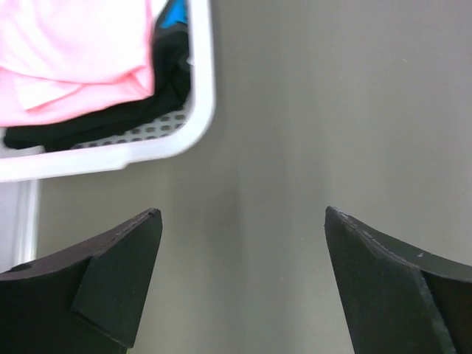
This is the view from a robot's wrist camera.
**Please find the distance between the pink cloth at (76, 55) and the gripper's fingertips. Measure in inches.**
approximately 8.2 inches

